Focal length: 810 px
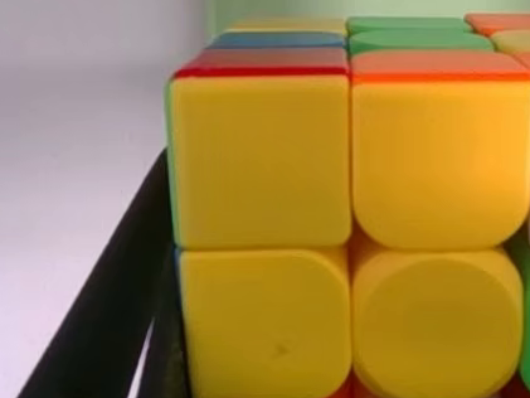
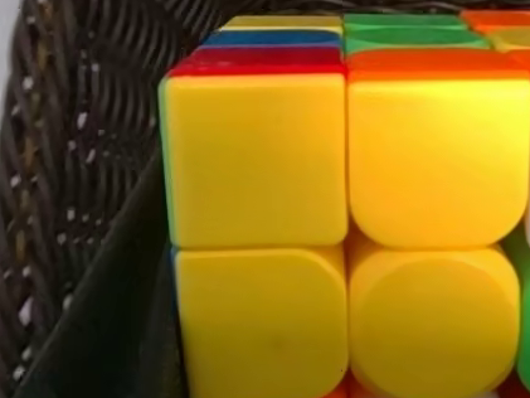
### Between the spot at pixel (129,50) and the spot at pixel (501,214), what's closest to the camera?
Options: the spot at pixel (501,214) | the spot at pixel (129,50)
the spot at pixel (501,214)

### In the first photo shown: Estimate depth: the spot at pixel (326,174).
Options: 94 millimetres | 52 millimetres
94 millimetres

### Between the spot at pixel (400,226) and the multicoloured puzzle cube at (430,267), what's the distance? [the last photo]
6 millimetres

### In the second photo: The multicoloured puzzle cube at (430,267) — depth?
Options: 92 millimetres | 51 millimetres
92 millimetres

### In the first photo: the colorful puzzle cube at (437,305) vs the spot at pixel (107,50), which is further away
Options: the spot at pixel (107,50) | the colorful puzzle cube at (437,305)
the spot at pixel (107,50)

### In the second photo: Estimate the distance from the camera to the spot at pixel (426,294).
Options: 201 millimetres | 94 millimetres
94 millimetres

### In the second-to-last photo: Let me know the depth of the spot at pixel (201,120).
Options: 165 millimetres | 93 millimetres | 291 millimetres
93 millimetres

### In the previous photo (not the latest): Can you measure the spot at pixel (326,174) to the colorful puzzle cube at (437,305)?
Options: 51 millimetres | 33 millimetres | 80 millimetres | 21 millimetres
21 millimetres

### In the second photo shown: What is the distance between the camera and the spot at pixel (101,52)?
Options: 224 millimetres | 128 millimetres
224 millimetres

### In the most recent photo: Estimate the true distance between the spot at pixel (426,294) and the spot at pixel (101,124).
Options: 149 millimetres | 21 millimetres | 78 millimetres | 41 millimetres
149 millimetres

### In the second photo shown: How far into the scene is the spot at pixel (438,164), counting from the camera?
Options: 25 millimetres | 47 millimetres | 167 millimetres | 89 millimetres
89 millimetres

